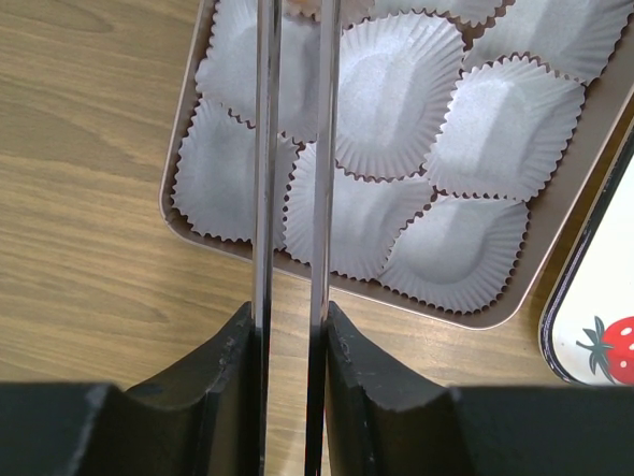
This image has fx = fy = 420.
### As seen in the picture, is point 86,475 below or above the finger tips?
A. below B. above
A

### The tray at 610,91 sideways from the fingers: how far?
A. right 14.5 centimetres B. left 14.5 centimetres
A

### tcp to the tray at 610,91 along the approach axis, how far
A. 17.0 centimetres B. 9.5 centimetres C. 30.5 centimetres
B

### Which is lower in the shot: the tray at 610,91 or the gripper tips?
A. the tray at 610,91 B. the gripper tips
B

